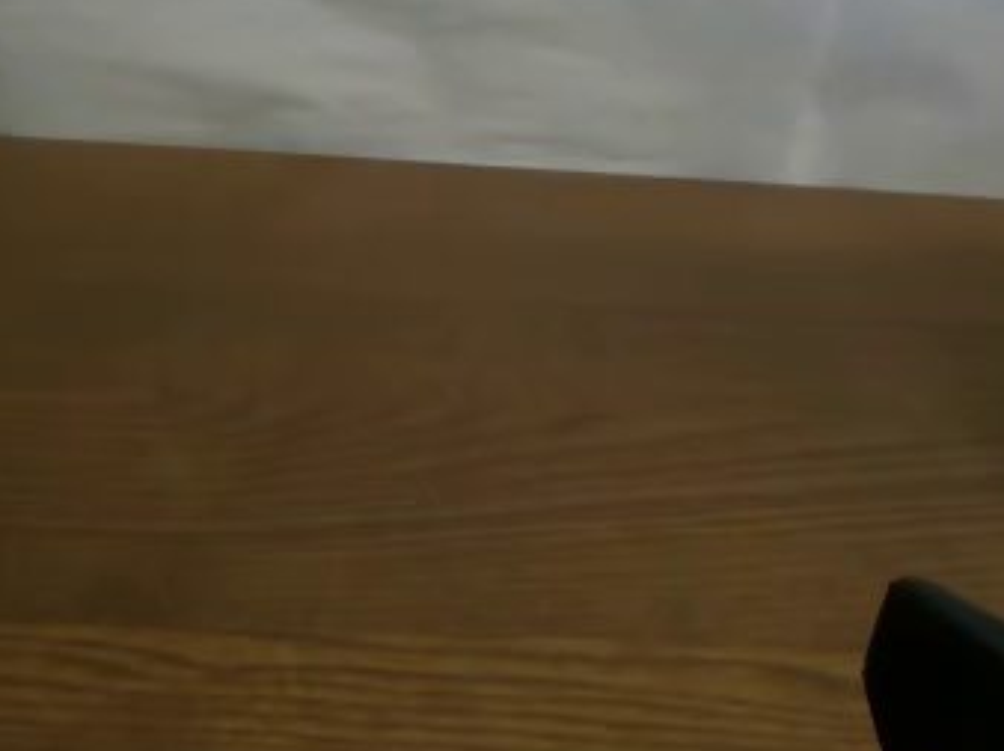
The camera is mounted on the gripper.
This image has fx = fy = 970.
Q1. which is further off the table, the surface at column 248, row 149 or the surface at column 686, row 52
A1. The surface at column 686, row 52

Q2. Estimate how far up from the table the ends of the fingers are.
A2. 6.9 inches

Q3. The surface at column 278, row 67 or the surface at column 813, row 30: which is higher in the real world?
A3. The surface at column 813, row 30

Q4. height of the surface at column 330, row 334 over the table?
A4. 0.0 inches

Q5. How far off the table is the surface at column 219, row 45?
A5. 2.7 inches

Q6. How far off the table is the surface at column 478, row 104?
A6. 1.6 inches

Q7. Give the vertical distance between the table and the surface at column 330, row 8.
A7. 3.8 inches

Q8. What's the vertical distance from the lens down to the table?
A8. 10.1 inches

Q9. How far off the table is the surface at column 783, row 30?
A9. 4.0 inches

